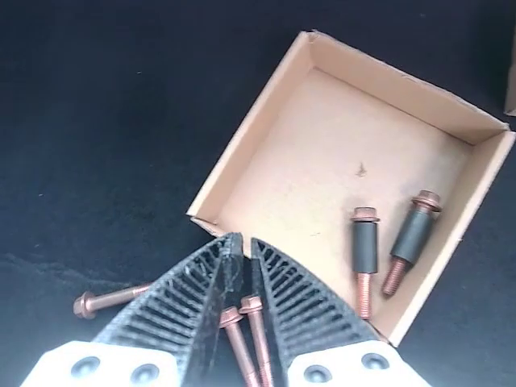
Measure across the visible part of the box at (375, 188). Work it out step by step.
Physical size ≈ 15.6 cm
Edges: (248, 112), (460, 240)
Apparent size = sqrt((460 - 248)^2 + (240 - 112)^2) = 248 px
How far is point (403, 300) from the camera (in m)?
0.23
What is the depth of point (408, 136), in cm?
27.4
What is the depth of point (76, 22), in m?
0.34
